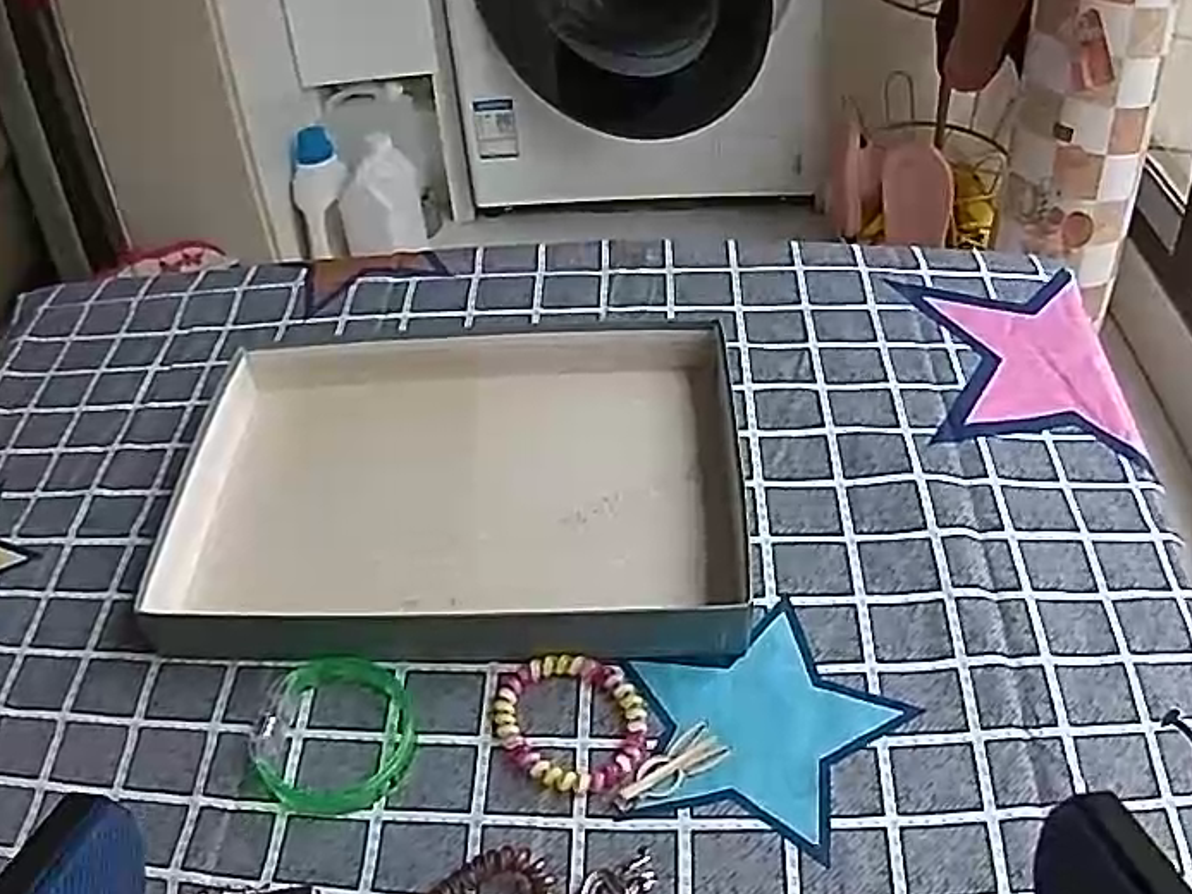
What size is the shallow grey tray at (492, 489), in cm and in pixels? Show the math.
True size ~ 30.3 cm
Edges: (175, 494), (746, 490)
Size in pixels = sqrt((746 - 175)**2 + (494 - 490)**2) = 571 px
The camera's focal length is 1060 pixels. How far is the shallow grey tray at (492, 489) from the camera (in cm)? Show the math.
Distance = focal length * true size / size in pixels = 1060 * 30.3 / 571 = 56.2 cm
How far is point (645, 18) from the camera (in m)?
1.41
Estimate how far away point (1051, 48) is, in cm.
106.7
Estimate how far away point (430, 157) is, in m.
1.71
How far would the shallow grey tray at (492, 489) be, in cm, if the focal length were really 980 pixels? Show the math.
Distance = focal length * true size / size in pixels = 980 * 30.3 / 571 = 52.0 cm
